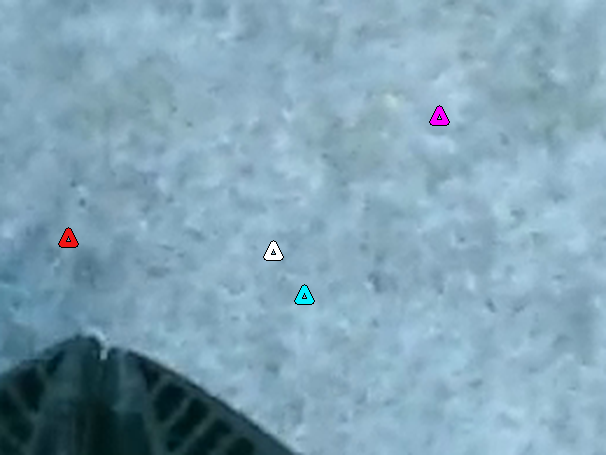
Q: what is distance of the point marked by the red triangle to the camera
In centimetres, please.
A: 13.6 centimeters or so.
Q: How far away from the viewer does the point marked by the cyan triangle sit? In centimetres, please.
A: About 14.1 centimeters from the camera.
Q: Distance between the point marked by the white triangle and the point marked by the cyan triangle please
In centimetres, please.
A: Close to 0.7 centimeters.
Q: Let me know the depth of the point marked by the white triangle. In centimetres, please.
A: I'd say 14.1 centimeters.
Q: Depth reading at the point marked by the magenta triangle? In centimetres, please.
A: About 14.6 centimeters.
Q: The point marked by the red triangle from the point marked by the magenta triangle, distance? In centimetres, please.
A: Best guess: 5.3 centimeters.
